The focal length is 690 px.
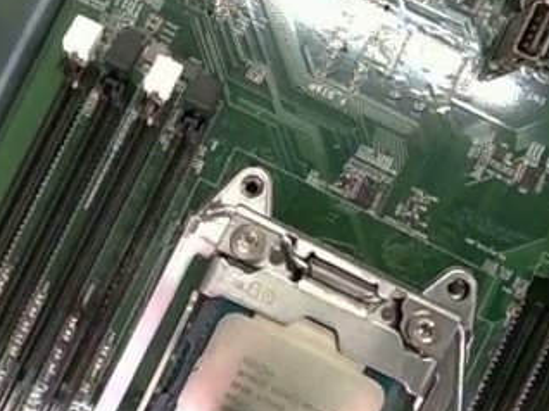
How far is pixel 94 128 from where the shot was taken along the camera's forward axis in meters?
0.163

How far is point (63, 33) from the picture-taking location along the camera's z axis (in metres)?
0.165

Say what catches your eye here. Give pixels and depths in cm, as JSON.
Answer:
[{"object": "cpu", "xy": [287, 396], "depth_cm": 16.2}]

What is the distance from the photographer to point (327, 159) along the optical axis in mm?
172

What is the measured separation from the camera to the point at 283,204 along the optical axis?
17.1 cm

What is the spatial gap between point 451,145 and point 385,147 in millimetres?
16

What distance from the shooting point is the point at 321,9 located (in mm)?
172

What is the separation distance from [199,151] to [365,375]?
0.066 m

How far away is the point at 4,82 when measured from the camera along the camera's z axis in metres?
0.159

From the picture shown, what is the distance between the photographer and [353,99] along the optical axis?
172mm

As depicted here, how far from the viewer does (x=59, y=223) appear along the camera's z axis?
0.537 ft

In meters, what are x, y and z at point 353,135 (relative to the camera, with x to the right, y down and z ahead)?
(0.019, -0.018, 0.172)

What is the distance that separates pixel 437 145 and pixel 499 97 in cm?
2.0

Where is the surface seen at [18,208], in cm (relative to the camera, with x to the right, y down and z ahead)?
(-6.3, 0.1, 16.2)

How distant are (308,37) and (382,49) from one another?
1.9 centimetres
